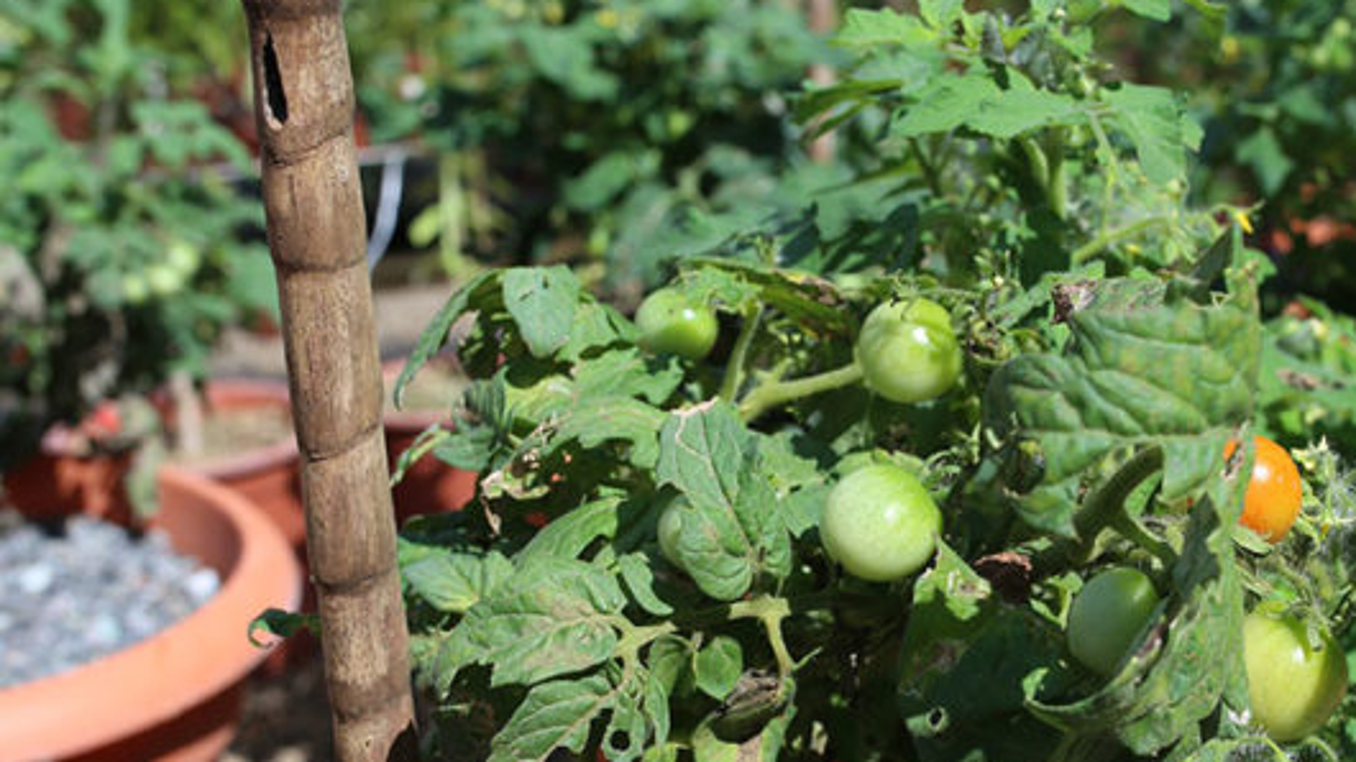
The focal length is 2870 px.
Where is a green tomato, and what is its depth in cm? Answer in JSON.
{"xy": [1290, 676], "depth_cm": 78.3}
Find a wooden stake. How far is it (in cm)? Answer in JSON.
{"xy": [336, 407], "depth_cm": 82.2}
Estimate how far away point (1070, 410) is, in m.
0.692
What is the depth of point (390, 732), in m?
0.880
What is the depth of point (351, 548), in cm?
83.8
